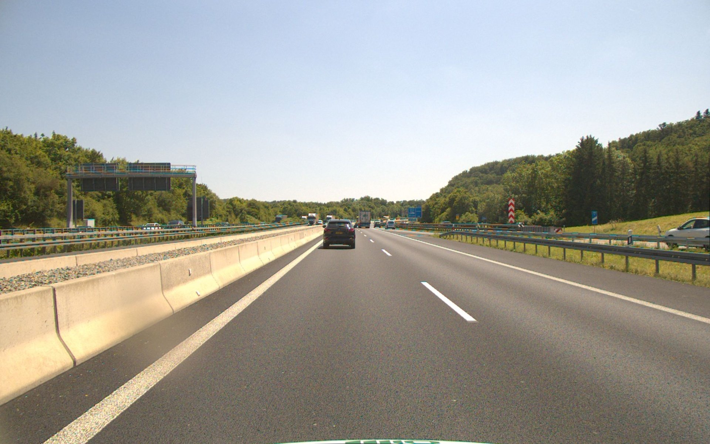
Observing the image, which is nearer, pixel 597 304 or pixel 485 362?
pixel 485 362

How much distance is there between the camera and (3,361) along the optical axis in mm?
5096

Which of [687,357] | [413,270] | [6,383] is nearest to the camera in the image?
[6,383]

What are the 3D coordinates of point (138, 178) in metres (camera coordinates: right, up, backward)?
(-29.26, 5.04, -78.41)

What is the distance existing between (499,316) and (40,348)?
21.9 feet

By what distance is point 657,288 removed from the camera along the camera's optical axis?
14.2 metres

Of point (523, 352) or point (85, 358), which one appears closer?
point (85, 358)

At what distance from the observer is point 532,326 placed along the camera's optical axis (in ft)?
29.8

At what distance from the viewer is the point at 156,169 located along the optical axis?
78979mm

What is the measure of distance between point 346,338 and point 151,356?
2.44 metres

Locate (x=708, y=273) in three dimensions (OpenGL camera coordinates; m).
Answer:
(10.24, -1.56, -17.59)

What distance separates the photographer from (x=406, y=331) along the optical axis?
826cm

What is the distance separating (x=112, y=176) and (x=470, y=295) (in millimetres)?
74095

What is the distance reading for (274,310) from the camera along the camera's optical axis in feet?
33.2

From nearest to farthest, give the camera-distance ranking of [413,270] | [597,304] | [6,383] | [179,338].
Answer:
[6,383]
[179,338]
[597,304]
[413,270]

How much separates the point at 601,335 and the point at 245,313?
5443mm

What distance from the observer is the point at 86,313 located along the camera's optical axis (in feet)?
22.2

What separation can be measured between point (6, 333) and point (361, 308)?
604 centimetres

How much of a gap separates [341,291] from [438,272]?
5848mm

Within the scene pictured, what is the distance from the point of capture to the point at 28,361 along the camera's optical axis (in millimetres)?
5451

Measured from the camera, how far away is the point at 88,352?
6.43 m

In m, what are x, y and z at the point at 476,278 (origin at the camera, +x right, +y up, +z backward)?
(3.12, -1.56, -16.15)

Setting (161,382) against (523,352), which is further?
(523,352)
